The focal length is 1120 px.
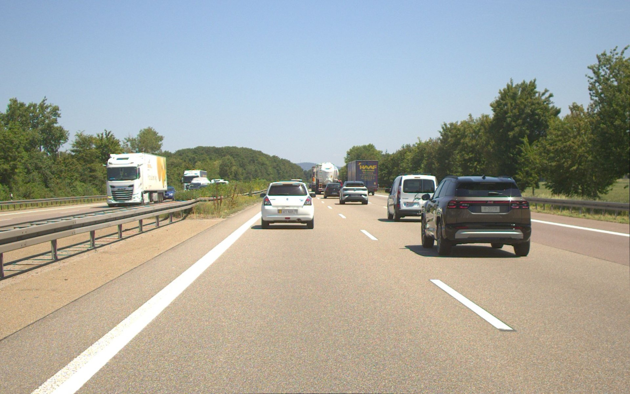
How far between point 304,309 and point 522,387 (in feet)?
17.1

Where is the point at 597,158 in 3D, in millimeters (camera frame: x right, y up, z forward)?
(16538, 1994, 65358)

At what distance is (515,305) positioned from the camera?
1405 cm

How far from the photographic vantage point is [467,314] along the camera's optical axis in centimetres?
1311

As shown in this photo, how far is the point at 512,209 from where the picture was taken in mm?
21679

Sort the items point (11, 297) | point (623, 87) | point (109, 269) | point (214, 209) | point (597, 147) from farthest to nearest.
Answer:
1. point (597, 147)
2. point (623, 87)
3. point (214, 209)
4. point (109, 269)
5. point (11, 297)

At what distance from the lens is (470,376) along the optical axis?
9009mm

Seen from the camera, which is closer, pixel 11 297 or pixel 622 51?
pixel 11 297

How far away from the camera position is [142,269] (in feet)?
63.6

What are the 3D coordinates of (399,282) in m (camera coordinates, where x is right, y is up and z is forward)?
(1.31, -1.35, 17.05)

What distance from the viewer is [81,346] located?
10246mm

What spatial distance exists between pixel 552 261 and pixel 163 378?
14520mm

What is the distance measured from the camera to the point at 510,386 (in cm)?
852

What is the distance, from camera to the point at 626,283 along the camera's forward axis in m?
17.3

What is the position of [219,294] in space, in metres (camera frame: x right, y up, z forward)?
(-1.27, -1.36, 15.31)

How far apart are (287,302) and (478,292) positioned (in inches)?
121

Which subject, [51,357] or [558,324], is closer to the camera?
[51,357]

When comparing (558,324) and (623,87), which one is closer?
(558,324)

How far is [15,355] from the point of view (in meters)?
9.80

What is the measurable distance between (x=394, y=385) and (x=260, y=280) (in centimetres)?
896

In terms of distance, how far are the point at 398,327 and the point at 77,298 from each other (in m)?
4.69

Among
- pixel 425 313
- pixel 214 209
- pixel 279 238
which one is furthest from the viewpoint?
pixel 214 209

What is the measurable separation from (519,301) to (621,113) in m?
47.6
